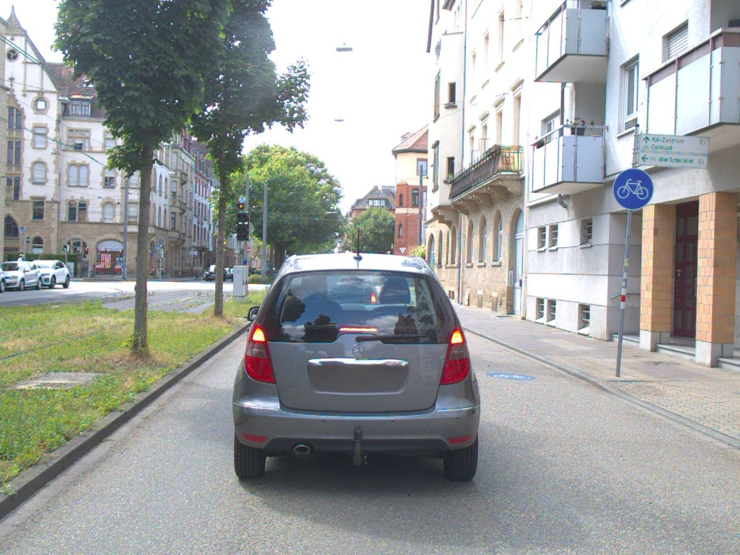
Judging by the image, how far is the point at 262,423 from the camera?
17.9 ft

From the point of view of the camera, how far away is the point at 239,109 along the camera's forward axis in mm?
19925

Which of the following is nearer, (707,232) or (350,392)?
(350,392)

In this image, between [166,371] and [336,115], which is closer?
[166,371]

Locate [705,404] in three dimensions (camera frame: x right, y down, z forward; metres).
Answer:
(4.11, 1.48, 10.17)

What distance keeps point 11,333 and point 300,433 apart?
13031 millimetres

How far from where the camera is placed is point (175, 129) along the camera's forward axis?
1201 centimetres

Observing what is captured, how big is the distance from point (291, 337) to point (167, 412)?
3562mm

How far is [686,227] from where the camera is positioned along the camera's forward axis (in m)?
18.7

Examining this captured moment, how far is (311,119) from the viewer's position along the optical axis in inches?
812

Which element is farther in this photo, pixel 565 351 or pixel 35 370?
pixel 565 351

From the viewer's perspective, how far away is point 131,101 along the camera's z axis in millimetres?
11044

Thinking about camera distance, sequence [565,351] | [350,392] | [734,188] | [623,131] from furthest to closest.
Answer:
1. [623,131]
2. [565,351]
3. [734,188]
4. [350,392]

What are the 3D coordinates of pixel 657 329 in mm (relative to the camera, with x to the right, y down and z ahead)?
(5729, 978, 16547)

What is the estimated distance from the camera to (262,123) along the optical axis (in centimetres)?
2025

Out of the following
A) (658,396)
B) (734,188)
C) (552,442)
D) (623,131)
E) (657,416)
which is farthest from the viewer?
(623,131)

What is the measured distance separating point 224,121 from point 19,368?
10134mm

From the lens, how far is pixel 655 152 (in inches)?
486

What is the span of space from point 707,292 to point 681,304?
4896 millimetres

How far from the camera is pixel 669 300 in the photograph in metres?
16.5

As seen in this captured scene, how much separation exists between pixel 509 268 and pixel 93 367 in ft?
67.5

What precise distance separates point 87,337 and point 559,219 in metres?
13.3

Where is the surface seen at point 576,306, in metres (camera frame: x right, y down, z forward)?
(5.35, 0.73, 21.55)
